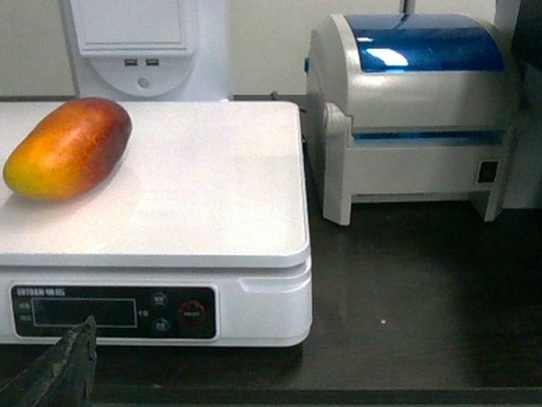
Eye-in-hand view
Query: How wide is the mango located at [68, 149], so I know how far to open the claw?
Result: approximately 58 millimeters
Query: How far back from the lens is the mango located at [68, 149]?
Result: approximately 380 millimeters
